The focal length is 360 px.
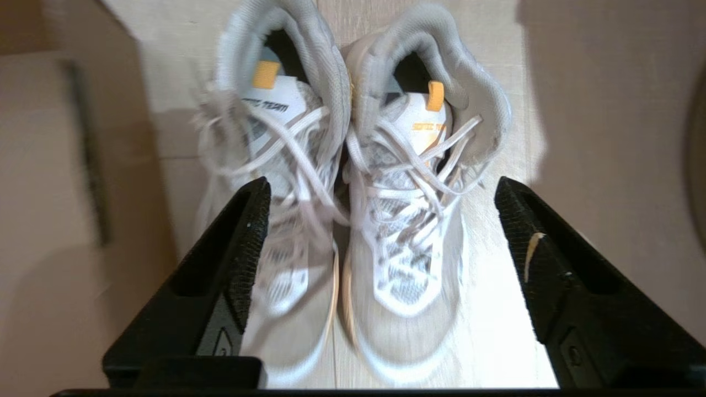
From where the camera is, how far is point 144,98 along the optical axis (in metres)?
0.34

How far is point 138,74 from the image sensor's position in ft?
1.10

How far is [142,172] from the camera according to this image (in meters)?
0.31

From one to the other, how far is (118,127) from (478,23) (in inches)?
14.16

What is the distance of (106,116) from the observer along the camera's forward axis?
0.898ft

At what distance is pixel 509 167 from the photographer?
0.37 m

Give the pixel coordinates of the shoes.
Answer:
(353, 182)

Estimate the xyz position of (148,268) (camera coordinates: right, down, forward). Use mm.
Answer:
(-173, 58, 296)

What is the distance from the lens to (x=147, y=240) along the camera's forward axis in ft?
0.99

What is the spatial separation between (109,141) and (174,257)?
0.402 ft

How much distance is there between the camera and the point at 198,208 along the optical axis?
355mm

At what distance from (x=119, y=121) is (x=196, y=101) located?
0.262 ft

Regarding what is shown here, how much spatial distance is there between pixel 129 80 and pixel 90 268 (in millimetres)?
180

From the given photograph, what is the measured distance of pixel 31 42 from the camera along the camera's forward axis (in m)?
0.32

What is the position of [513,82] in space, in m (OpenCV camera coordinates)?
(0.166, -0.124, 0.372)
